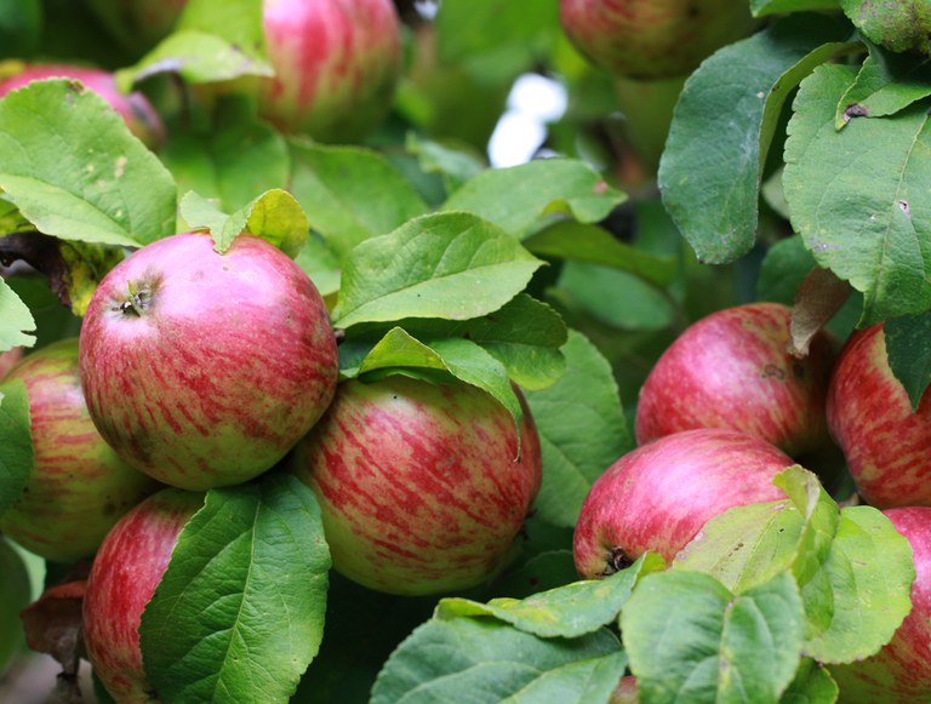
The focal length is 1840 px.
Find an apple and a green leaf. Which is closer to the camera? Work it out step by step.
Apple: pixel (206, 359), depth ≈ 48.8 cm
Green leaf: pixel (741, 137), depth ≈ 53.8 cm
Comparison: 48.8 < 53.8
Closer to the camera: apple
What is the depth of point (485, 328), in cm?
53.5
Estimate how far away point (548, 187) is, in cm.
61.4
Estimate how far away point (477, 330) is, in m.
0.534
